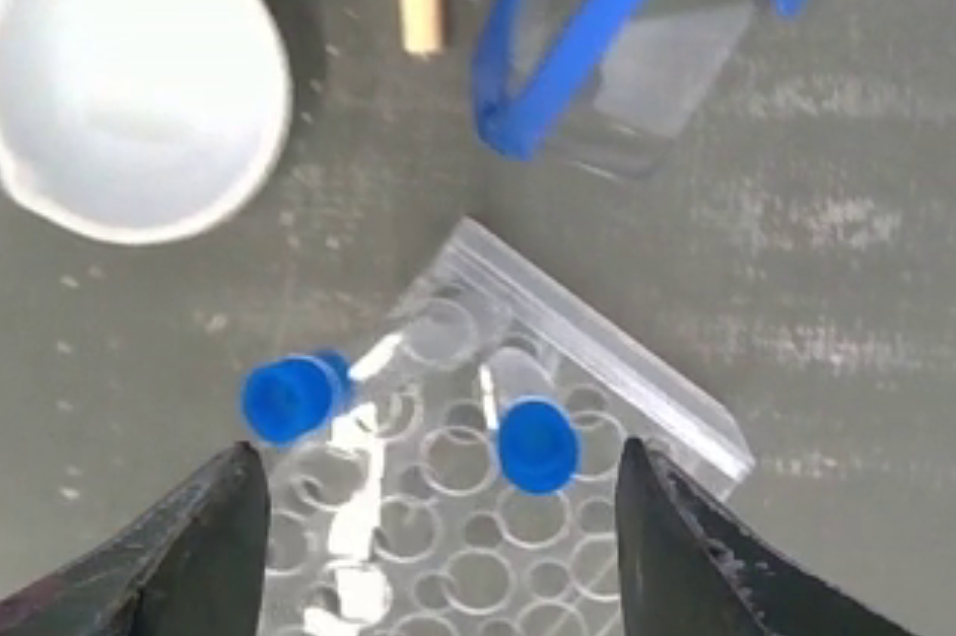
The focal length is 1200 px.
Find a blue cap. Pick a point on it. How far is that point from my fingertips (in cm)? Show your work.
Where the fingertips would meet: pixel (441, 479), depth ≈ 14.9 cm
Blue cap: pixel (537, 430), depth ≈ 18.3 cm
Ahead = object depth - fingertip depth = 18.3 - 14.9 = 3.4 cm
Right of the fingertips ≈ 1.4 cm
Down from the fingertips ≈ -0.3 cm
Total distance = √(ahead² + right² + down²) = √(3.4² + 1.4² + (-0.3)²) = 3.7 cm
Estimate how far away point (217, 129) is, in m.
0.248
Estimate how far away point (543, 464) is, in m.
0.181
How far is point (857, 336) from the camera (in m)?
0.267
